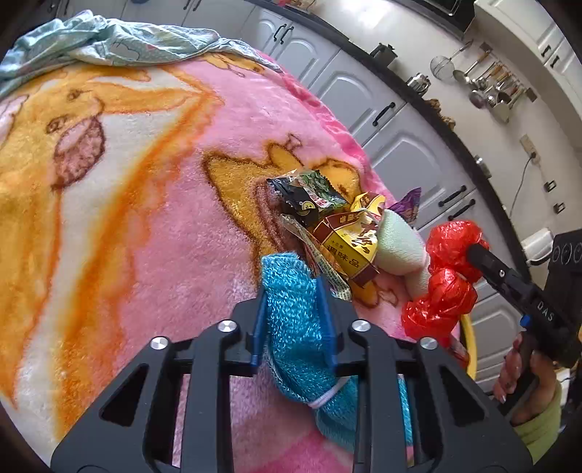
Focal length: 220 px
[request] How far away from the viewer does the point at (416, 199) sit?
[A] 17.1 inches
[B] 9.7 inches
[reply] B
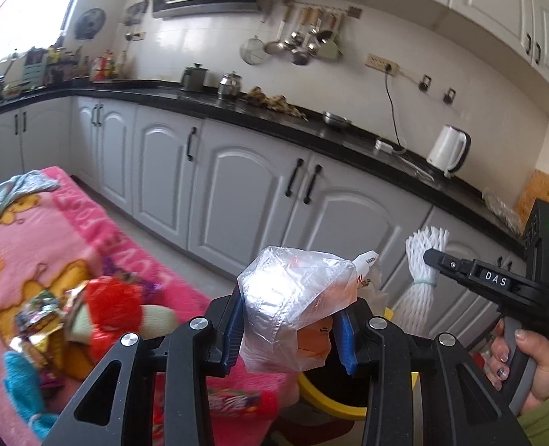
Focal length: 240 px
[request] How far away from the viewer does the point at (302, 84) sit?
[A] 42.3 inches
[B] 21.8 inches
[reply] A
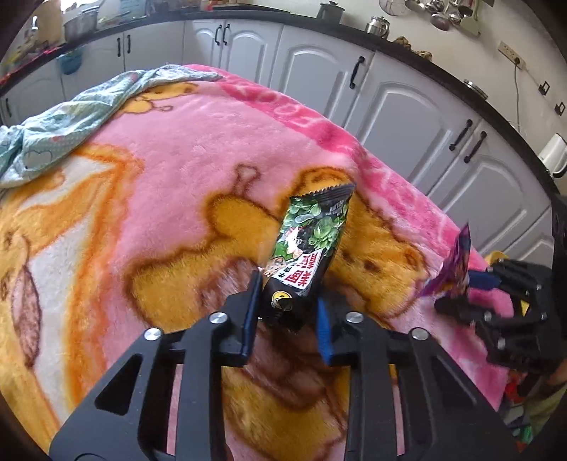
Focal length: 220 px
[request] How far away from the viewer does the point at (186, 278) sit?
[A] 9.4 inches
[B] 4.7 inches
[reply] B
